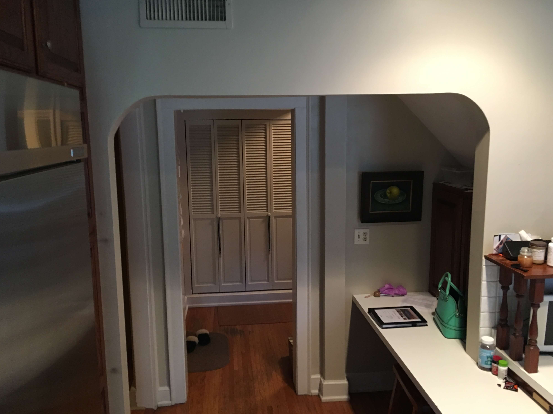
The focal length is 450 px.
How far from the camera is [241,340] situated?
160 inches

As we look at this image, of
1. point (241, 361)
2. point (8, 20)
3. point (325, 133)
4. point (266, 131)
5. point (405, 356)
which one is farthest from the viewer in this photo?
point (266, 131)

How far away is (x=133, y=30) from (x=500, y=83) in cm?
142

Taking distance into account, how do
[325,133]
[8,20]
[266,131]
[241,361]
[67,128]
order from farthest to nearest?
[266,131] > [241,361] > [325,133] > [67,128] > [8,20]

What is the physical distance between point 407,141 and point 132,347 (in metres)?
2.26

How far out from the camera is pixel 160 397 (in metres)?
3.06

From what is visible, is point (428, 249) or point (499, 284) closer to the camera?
point (499, 284)

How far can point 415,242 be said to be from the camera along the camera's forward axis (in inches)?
120

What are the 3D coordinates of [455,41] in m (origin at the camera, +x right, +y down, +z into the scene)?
(0.69, -0.64, 1.73)

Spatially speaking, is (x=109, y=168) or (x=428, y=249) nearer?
(x=109, y=168)

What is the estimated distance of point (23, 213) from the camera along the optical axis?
1.06 metres

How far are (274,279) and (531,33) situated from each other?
3539mm

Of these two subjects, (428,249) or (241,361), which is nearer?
(428,249)

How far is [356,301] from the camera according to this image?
2.95m

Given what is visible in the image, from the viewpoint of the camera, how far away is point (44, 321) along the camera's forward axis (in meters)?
1.18

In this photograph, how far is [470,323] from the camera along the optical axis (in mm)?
2082

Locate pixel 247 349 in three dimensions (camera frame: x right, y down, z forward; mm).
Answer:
(-253, 1234, 3884)

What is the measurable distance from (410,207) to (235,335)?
2113mm

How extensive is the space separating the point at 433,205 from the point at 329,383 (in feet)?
4.58

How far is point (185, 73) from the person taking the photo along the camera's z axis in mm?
1642

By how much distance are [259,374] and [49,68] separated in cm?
281

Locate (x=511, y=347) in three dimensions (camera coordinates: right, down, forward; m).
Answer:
(1.00, 0.60, 1.91)

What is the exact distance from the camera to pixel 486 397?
181cm
